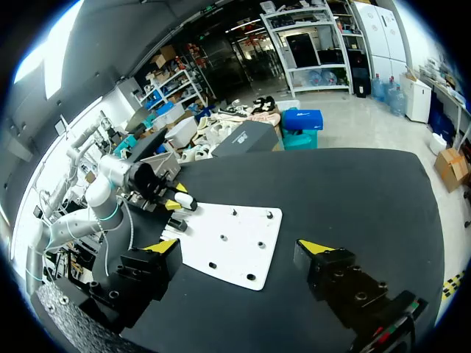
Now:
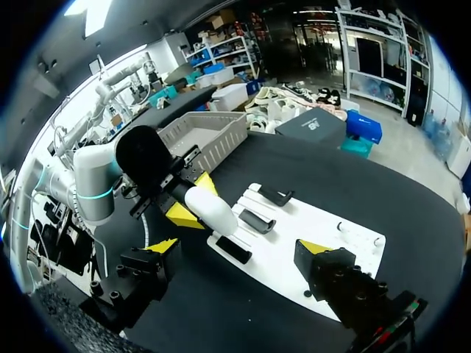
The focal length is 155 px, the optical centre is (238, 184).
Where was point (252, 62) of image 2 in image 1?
[199, 91]
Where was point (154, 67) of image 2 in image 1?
[110, 122]
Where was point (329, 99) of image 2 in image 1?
[263, 107]
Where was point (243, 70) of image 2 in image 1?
[192, 101]
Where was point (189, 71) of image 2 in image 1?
[145, 115]
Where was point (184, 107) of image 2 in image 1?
[143, 154]
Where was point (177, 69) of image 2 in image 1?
[134, 115]
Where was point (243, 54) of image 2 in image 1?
[190, 86]
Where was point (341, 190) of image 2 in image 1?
[239, 186]
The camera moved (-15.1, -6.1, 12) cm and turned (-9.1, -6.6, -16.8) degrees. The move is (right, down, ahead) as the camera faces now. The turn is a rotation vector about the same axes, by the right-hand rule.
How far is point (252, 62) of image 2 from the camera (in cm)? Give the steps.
Same point in image 1: (199, 91)
Lens distortion: too large to triangulate
Estimated depth ≈ 257.1 cm
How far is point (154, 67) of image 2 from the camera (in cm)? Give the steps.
Same point in image 1: (110, 122)
Lens distortion: too large to triangulate
Estimated depth ≈ 92.0 cm
